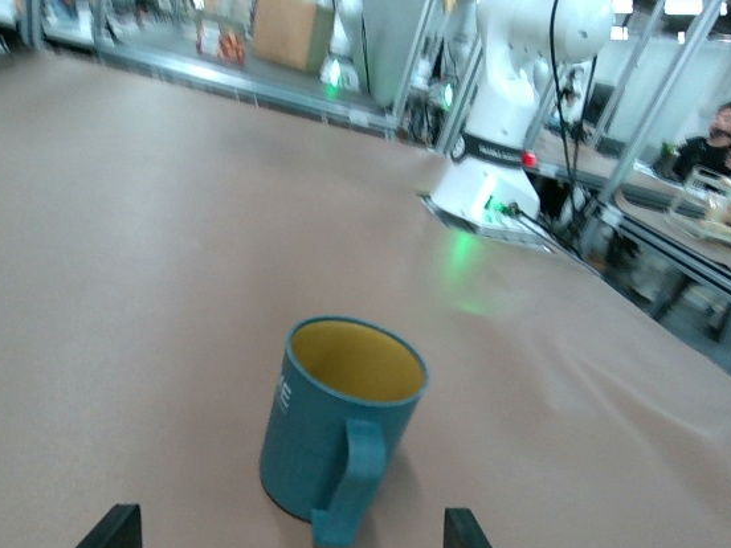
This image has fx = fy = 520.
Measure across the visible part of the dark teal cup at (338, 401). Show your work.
True span: about 12.3 cm
Endpoints: (287, 511), (374, 324)
Apparent span = sqrt((374 - 287)^2 + (511 - 324)^2) = 206 px
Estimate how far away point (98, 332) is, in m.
0.398
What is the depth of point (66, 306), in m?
0.418
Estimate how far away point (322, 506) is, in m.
0.288
